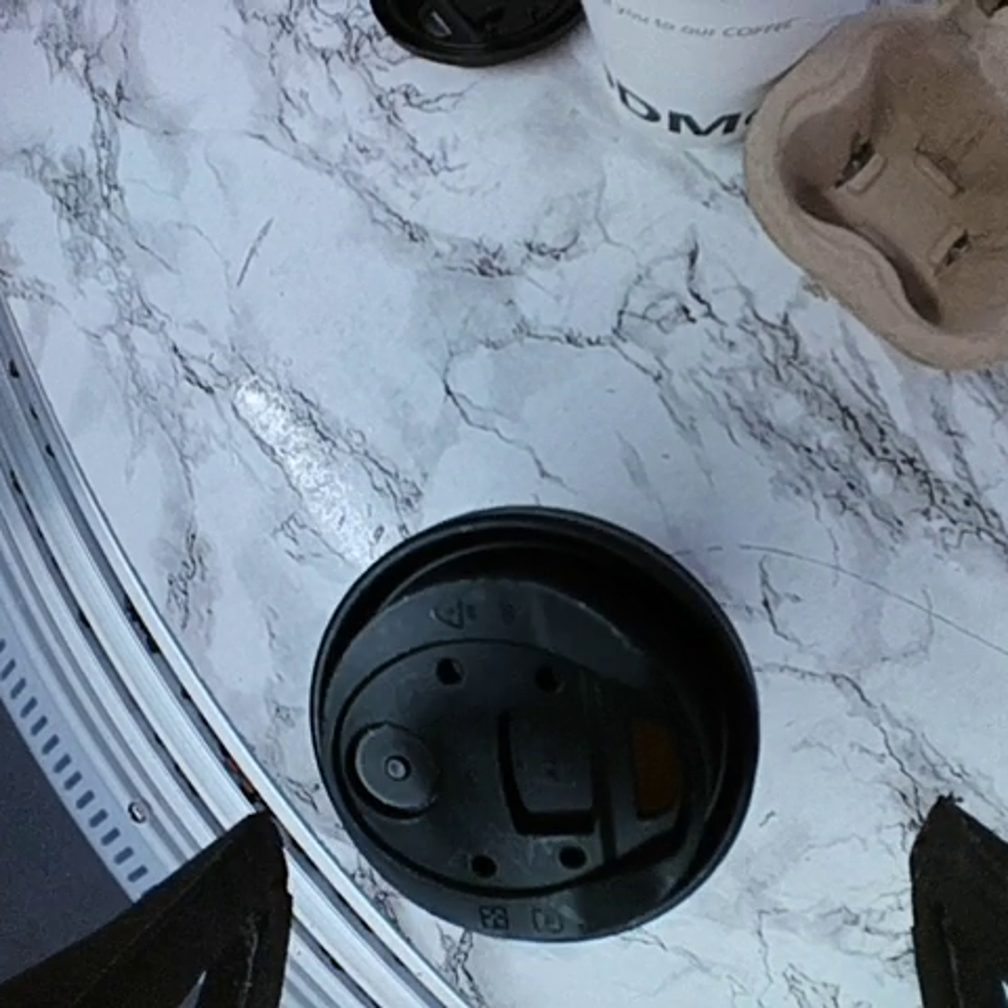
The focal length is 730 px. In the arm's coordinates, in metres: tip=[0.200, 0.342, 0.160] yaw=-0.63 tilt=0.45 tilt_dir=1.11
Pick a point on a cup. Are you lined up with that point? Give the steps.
Cup: at (691, 64)
Spot straight below the gripper: (611, 803)
Offset right in the picture ≈ 0.021 m
Offset up in the picture ≈ 0.168 m
Picture right, in the arm's axes = (cos(yaw), sin(yaw)) = (cos(-0.63), sin(-0.63)) = (0.808, -0.589)
Picture up, in the arm's axes = (-sin(yaw), cos(yaw)) = (0.589, 0.808)
Move = offset right × picture right + offset up × picture up = 0.021 × (0.808, -0.589) + 0.168 × (0.589, 0.808) = (0.116, 0.123) m
New position = tip + move = (0.200, 0.342) + (0.116, 0.123) = (0.316, 0.465) m
Distance to move = √(0.116² + 0.123²) = 0.169 m
Lined up (within 0.02 m)? 0.169 ≥ 0.02, so no
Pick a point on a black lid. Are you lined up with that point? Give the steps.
Black lid: at (465, 32)
Spot straight below the gripper: (611, 803)
Offset right in the picture ≈ -0.059 m
Offset up in the picture ≈ 0.229 m
Picture right, in the arm's axes = (cos(yaw), sin(yaw)) = (cos(-0.63), sin(-0.63)) = (0.808, -0.589)
Picture up, in the arm's axes = (-sin(yaw), cos(yaw)) = (0.589, 0.808)
Move = offset right × picture right + offset up × picture up = -0.059 × (0.808, -0.589) + 0.229 × (0.589, 0.808) = (0.087, 0.220) m
New position = tip + move = (0.200, 0.342) + (0.087, 0.220) = (0.287, 0.562) m
Distance to move = √(0.087² + 0.220²) = 0.237 m
Lined up (within 0.02 m)? 0.237 ≥ 0.02, so no
